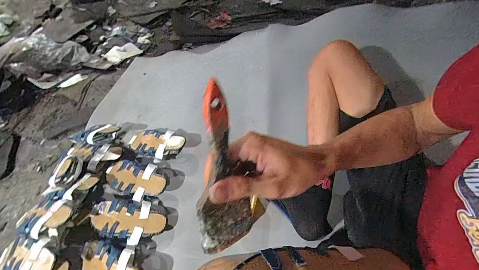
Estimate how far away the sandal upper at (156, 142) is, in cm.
77.9
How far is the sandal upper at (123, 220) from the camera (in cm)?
64.6
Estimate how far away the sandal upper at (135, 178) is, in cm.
71.4
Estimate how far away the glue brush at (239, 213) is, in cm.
22.3
